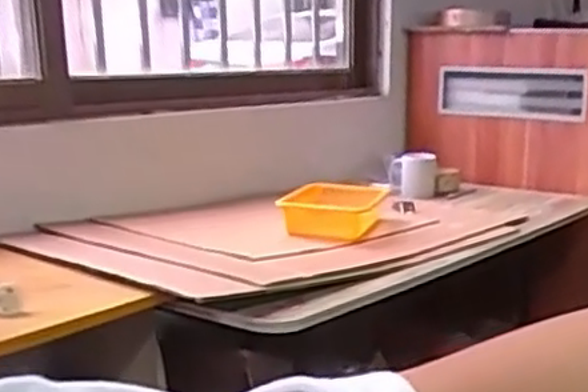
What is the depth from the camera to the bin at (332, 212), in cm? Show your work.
Opposite edges: (276, 202), (382, 206)
True size across the line of sight ~ 21.0 cm
Apparent size = sqrt((382 - 276)**2 + (206 - 202)**2) = 106 px
Focal length ~ 840 px
Depth = focal length * true size / apparent size = 840 * 21.0 / 106 = 166.4 cm
